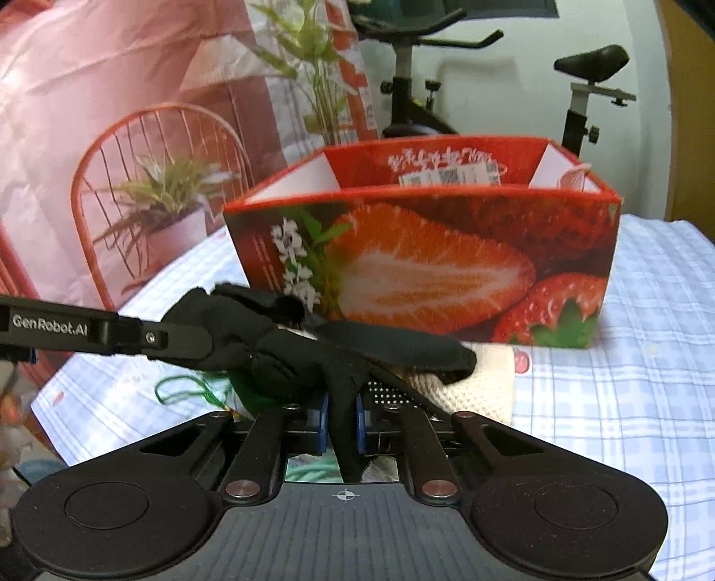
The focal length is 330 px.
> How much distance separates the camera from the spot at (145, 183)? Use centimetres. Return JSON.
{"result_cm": 53.2}
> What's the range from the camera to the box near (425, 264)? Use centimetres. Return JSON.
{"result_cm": 22.7}
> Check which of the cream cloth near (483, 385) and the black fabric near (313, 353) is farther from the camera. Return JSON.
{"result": "cream cloth"}
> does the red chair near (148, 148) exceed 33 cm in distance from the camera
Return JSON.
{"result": true}
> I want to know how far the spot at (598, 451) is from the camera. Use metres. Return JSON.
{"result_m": 0.147}
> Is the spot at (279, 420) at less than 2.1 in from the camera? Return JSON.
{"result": false}
